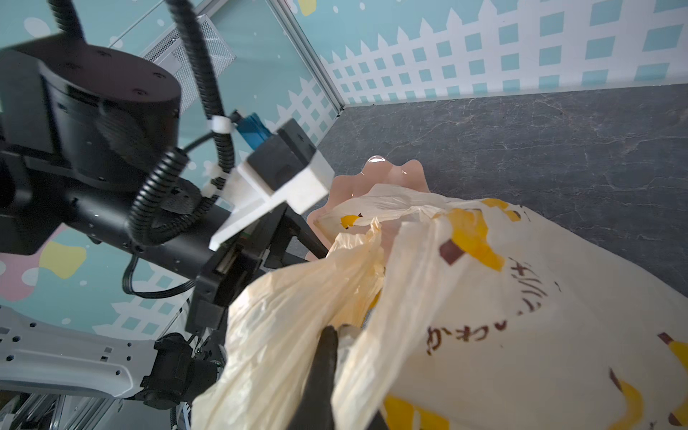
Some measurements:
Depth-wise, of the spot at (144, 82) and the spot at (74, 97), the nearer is the spot at (74, 97).
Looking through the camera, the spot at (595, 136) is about 343 mm away.
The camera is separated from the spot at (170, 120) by 144 mm.
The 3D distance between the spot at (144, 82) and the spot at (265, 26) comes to 676 mm.
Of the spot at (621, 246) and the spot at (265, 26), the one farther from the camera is the spot at (265, 26).
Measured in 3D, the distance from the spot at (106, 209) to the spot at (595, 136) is 563 mm.
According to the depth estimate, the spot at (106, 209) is 163 mm from the camera.
